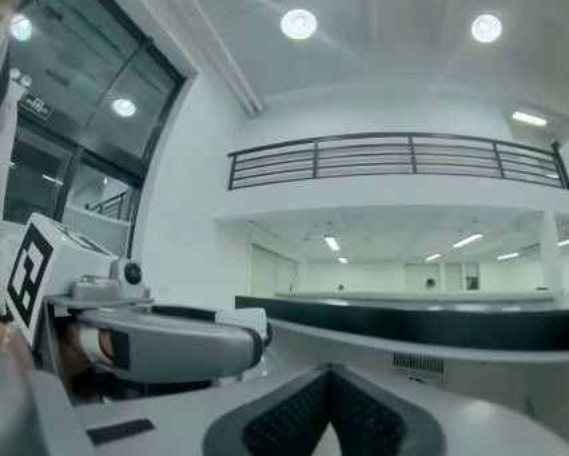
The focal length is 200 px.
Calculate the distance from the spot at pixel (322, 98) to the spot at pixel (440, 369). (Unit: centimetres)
520.2
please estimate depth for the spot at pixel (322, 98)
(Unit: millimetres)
4287
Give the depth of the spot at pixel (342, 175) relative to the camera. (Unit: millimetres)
3328
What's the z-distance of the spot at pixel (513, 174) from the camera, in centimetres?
234.4
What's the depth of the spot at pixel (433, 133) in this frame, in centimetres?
309.3
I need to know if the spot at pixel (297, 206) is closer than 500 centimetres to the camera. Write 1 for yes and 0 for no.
1
